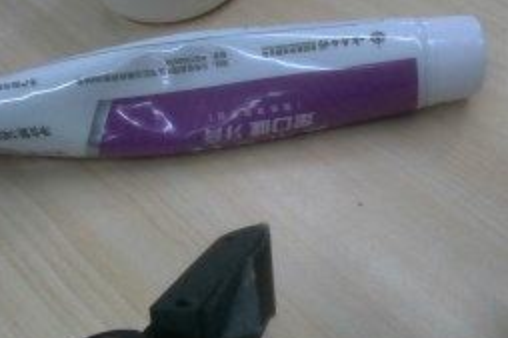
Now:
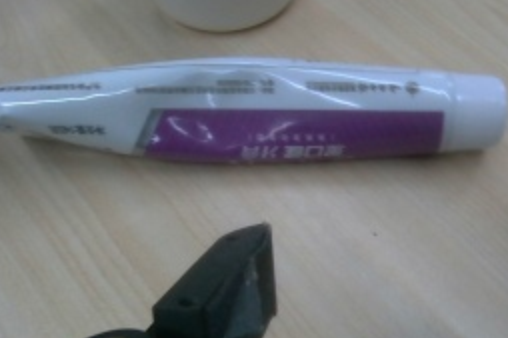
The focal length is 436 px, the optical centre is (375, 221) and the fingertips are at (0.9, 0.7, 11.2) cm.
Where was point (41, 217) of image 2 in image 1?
out of view
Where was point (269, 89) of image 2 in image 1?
[222, 61]
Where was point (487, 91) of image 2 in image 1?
[460, 30]
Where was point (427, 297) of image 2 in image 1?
[425, 262]
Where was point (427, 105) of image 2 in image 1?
[396, 53]
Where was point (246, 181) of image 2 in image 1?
[215, 168]
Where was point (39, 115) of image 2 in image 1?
out of view
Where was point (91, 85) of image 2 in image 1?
[26, 82]
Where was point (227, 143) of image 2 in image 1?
[187, 129]
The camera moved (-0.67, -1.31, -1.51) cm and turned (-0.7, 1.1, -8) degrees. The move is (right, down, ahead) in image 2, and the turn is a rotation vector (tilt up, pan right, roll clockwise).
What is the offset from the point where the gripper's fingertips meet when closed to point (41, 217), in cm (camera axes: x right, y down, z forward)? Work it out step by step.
Match in image 1: out of view, so can't triangulate
Depth by eye ~ 16.0 cm
Right of the camera ~ -12.4 cm
Down from the camera ~ -0.2 cm
Offset = (right, down, depth) - fingertips = (-12.4, -0.2, 16.0) - (0.9, 0.7, 11.2) = (-13.3, -0.9, 4.8) cm
Would closing now pinch that exact spot? no
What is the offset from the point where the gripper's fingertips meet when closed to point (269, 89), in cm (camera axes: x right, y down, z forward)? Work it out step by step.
Match in image 1: (222, 61)
Lens distortion: small
Without the rotation = (222, 61) rotated by (0.7, -1.1, 8) degrees = (236, 33)
Parallax in y = 33 - 89 = -56 px
Pixels from centre = 33 - 221 = -188 px
Depth = (focal length * move down - pixels from centre * move ahead) / parallax = (436 * (-1.31) - (-188) * (-1.51)) / (-56) = (-571.16 - 283.88) / (-56) = -855.04 / (-56) = 15.3 cm
Right of the camera = (x - centre x) * depth / focal length = (269 - 375) * 15.3 / 436 = -3.7 cm
Down from the camera = (y - centre y) * depth / focal length = (89 - 221) * 15.3 / 436 = -4.6 cm
Offset = (right, down, depth) - fingertips = (-3.7, -4.6, 15.3) - (0.9, 0.7, 11.2) = (-4.6, -5.3, 4.1) cm
Would closing now pinch that exact spot? no
